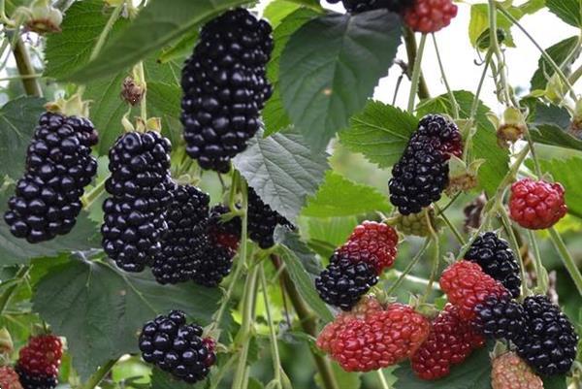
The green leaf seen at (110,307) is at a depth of 0.485 metres.
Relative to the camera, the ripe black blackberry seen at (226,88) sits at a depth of 0.346 metres.
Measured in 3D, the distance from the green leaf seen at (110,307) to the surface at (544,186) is 0.149 metres.
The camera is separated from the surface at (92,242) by 0.461 metres.
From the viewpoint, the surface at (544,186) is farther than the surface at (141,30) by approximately 0.075 metres.
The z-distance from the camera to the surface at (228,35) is 0.349 metres.
